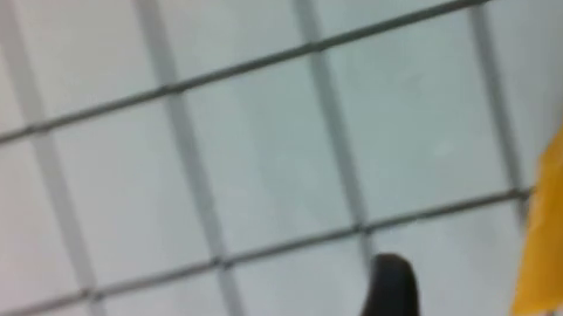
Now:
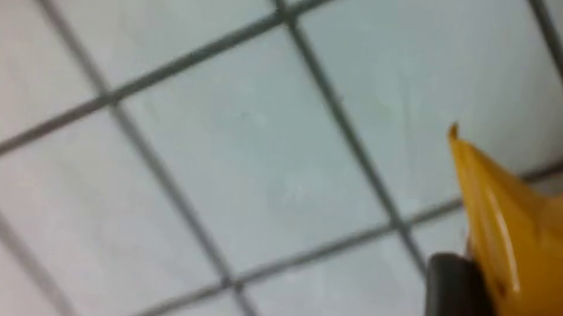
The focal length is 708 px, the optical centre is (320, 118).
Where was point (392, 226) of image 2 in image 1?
[511, 195]
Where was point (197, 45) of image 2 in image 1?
[387, 17]
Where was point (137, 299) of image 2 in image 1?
[276, 232]
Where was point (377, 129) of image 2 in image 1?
[517, 107]
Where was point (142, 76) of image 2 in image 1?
[336, 37]
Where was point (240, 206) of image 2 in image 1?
[387, 159]
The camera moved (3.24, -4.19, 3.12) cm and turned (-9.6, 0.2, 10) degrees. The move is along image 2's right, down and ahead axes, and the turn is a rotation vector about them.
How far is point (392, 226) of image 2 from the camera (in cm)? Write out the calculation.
Same point in image 1: (511, 195)
Lens distortion: small
Corrected for the turn = (511, 195) rotated by (9.6, -0.2, -10) degrees = (508, 43)
Parallax in y = 43 - 226 = -183 px
Pixels from centre = 43 - 118 = -75 px
Depth = (focal length × move down - pixels from centre × move ahead) / parallax = (708 × (-4.19) - (-75) × 3.12) / (-183) = (-2966.52 - (-234)) / (-183) = -2732.52 / (-183) = 14.9 cm
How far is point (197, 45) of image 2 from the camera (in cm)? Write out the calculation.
Same point in image 1: (387, 17)
Lens distortion: small
Corrected for the turn = (387, 17) rotated by (9.6, -0.2, -10) degrees = (357, -118)
Parallax in y = -118 - 45 = -163 px
Pixels from centre = -118 - 118 = -236 px
Depth = (focal length × move down - pixels from centre × move ahead) / parallax = (708 × (-4.19) - (-236) × 3.12) / (-163) = (-2966.52 - (-736.32)) / (-163) = -2230.2 / (-163) = 13.7 cm
